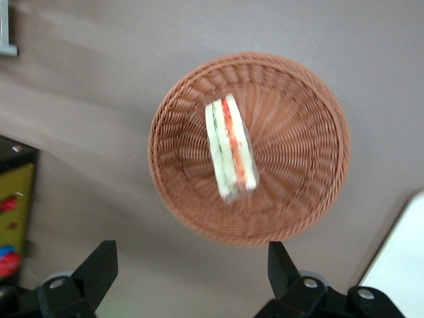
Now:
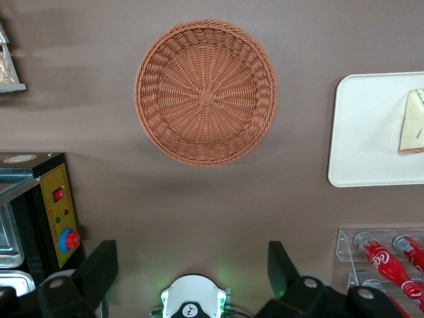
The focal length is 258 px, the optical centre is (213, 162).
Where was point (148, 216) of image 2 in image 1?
hidden
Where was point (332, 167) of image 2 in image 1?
hidden
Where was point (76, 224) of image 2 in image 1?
[23, 240]
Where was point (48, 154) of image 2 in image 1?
[15, 147]
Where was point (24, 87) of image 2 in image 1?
[14, 52]
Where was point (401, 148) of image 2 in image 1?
out of view
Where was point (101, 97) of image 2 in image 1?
[111, 100]
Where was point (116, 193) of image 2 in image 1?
[87, 220]
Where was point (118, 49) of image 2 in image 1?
[155, 49]
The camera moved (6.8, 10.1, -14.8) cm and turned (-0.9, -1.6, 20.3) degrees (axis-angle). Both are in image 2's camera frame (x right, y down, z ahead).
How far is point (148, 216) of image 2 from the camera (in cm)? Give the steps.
Same point in image 1: hidden, so can't triangulate
Estimated depth ~ 67.1 cm
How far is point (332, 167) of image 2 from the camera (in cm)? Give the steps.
Same point in image 1: hidden, so can't triangulate
Estimated depth ~ 62.4 cm
